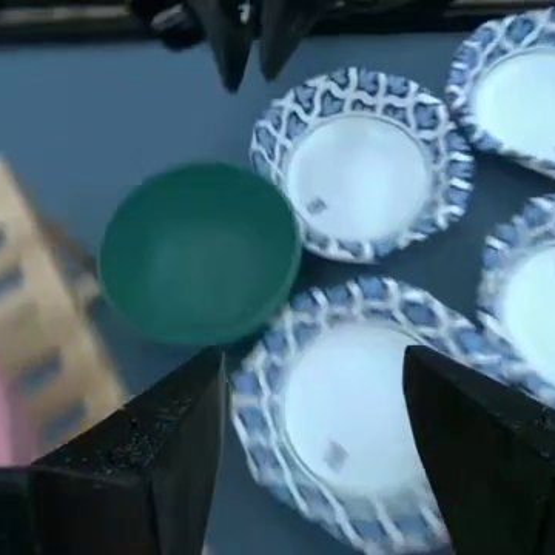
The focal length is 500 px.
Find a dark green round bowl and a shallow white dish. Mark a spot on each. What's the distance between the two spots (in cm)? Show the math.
Dark green round bowl: pixel (198, 259), depth ≈ 41.3 cm
Shallow white dish: pixel (359, 145), depth ≈ 46.9 cm
Gap in the image plane ≈ 18.1 cm
Depth gap = 46.9 − 41.3 = 5.6 cm
Distance = √(gap in the image plane² + depth gap²) = √(18.1² + 5.6²) = 18.9 cm
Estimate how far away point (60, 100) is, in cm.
52.2
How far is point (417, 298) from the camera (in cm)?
37.4
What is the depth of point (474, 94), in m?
0.45
